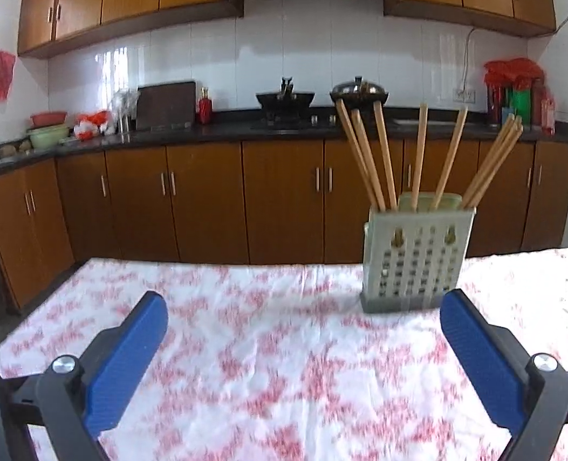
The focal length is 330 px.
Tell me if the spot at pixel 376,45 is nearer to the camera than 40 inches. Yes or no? no
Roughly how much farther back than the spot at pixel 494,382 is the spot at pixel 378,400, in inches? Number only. 8.2
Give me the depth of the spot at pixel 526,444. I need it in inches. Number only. 1.6
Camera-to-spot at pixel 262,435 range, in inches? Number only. 9.8
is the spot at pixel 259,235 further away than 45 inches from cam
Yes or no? yes
